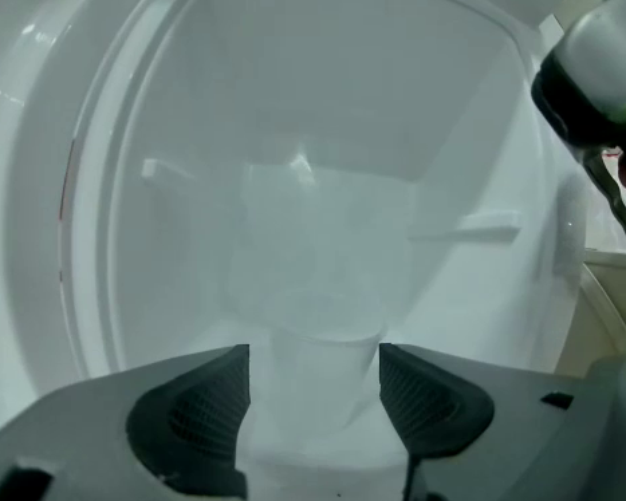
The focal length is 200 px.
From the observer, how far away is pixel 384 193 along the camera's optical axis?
0.232 m

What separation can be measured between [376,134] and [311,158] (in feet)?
0.270

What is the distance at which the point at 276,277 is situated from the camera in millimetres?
236

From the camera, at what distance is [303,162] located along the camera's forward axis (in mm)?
226

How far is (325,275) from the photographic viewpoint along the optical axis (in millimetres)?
237

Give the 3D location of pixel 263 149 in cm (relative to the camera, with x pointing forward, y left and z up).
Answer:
(21.6, 5.8, 11.7)

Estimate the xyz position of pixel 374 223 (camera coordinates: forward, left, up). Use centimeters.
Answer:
(23.4, -7.4, 3.3)

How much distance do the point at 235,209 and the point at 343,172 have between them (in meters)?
0.133

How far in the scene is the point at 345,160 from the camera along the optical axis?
226 millimetres

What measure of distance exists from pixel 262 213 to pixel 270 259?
5.4 centimetres

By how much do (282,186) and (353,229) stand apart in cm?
9.7

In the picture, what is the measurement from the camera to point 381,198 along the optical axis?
23.2 cm

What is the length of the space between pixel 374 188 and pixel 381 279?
0.111 metres

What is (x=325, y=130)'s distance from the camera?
0.715 ft

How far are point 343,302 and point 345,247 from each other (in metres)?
0.065

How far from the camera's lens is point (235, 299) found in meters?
0.229

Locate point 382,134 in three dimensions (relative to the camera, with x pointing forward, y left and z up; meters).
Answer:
(0.212, -0.082, 0.138)

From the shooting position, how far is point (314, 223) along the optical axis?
234 mm
